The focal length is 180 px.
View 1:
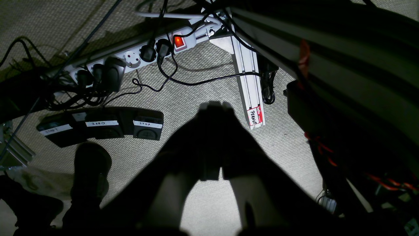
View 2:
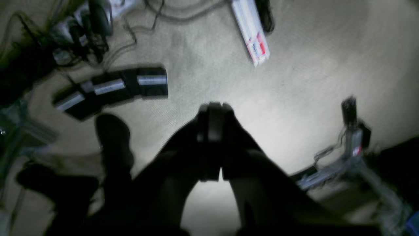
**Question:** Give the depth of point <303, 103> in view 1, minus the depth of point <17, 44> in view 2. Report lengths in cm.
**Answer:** -29.3 cm

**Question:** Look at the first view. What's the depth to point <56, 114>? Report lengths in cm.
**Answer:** 51.2 cm

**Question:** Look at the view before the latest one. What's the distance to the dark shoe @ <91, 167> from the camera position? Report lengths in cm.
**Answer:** 56.9 cm

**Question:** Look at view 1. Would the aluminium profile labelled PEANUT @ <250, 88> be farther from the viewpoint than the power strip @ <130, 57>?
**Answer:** yep

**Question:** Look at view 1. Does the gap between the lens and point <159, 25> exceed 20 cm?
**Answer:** yep

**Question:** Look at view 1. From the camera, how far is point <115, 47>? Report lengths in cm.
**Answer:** 39.9 cm

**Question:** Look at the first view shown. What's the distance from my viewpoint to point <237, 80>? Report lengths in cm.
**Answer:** 53.4 cm

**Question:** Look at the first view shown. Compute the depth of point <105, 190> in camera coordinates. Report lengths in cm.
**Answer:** 61.0 cm

